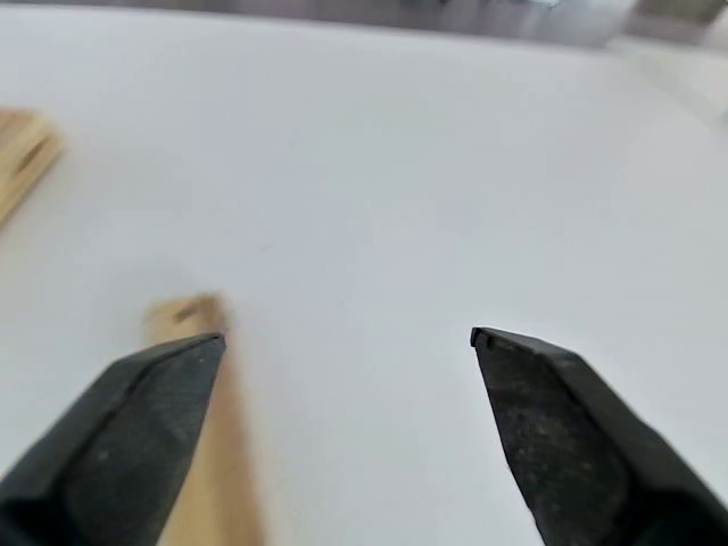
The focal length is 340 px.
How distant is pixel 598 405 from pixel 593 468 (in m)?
0.010

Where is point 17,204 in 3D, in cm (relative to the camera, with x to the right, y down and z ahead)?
(-16.5, -4.8, 16.5)

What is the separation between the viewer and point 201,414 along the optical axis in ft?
0.286

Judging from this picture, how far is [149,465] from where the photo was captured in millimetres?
65

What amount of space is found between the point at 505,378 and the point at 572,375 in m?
0.019

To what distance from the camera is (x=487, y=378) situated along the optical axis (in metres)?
0.092

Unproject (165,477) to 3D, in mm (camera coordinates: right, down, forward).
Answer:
(-39, 35, 70)

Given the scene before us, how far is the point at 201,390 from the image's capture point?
0.290 ft

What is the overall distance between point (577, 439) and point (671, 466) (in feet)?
0.043

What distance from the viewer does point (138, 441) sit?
63 millimetres

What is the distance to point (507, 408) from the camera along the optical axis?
0.082 m

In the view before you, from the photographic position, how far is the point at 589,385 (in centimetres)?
6.4

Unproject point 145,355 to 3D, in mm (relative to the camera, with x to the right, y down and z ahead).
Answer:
(-45, 11, 73)

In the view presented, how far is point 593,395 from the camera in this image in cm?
6.2

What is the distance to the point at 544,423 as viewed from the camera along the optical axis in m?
0.068
